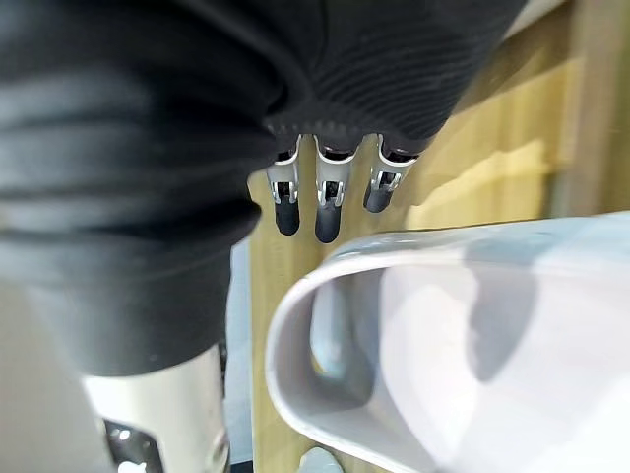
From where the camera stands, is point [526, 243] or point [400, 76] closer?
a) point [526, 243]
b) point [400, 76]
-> b
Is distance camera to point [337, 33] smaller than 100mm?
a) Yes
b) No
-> a
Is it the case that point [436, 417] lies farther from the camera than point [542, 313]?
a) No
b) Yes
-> b
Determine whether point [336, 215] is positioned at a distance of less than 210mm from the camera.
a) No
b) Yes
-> b
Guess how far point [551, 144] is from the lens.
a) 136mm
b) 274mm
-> a
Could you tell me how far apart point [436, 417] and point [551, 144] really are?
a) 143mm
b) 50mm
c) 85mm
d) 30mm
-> a
